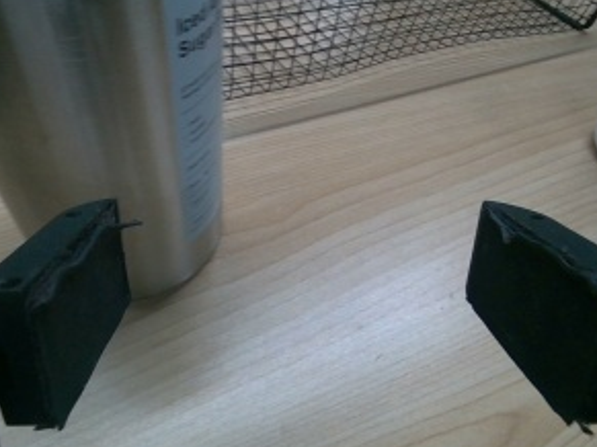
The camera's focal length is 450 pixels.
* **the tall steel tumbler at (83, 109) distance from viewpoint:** 11.3cm
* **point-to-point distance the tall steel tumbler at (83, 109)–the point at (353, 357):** 14.0cm
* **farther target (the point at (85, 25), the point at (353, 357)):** The point at (353, 357)
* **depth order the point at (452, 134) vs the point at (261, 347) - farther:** The point at (452, 134)
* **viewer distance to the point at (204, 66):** 13.0cm
